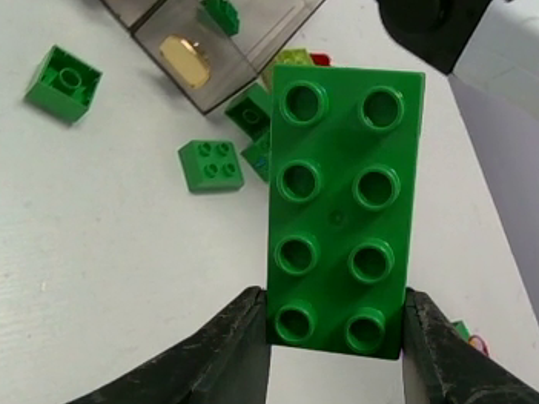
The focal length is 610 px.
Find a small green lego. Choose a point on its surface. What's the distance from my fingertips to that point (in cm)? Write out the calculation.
Where the fingertips would meet: pixel (336, 304), depth ≈ 14.9 cm
Small green lego: pixel (65, 83), depth ≈ 36.0 cm
Forward = object depth - fingertip depth = 36.0 - 14.9 = 21.1 cm
Right of the fingertips ≈ -17.1 cm
Down from the fingertips ≈ -10.8 cm
Distance = √(forward² + right² + down²) = √(21.1² + (-17.1)² + (-10.8)²) = 29.2 cm
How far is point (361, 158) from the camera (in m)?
0.128
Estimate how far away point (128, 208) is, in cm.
38.9
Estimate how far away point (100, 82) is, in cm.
40.4
